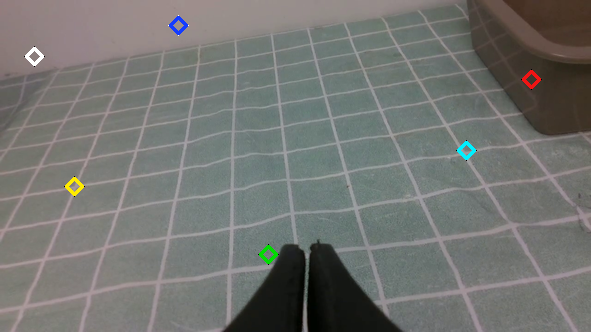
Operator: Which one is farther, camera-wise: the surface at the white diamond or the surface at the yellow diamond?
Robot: The surface at the white diamond.
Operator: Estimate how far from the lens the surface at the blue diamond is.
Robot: 54.9 cm.
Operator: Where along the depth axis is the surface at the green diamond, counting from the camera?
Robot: 29.6 cm.
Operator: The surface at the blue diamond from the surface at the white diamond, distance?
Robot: 19.8 cm.
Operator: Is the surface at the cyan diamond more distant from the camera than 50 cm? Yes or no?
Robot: No.
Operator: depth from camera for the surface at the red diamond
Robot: 32.1 cm.
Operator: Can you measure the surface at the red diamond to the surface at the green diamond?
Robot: 23.9 cm.
